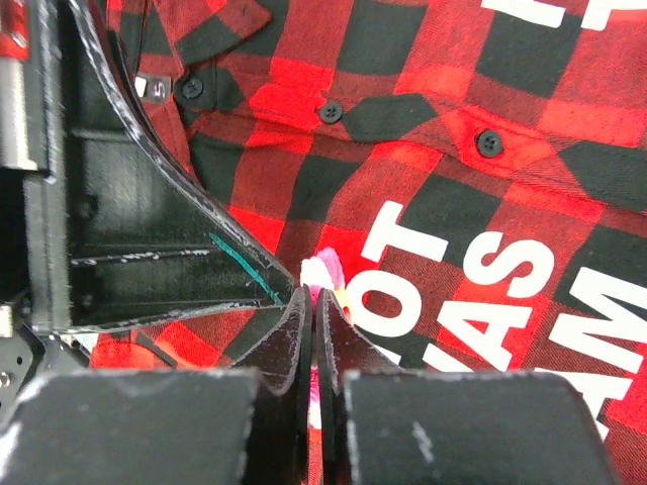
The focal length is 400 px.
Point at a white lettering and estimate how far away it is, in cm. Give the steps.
Position in the image: (593, 288)
Edge pixels: (592, 356), (622, 280)
Span in pixels = sqrt((622 - 592)^2 + (356 - 280)^2) = 82 px
Actual span: about 3.6 cm
Distance from the camera = focal length * actual span / span in pixels = 400 * 3.6 / 82 = 17.6 cm
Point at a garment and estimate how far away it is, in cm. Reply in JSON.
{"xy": [455, 143], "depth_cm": 18.2}
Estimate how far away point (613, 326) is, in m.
0.169
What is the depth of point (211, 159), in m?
0.235
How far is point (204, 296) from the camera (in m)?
0.150
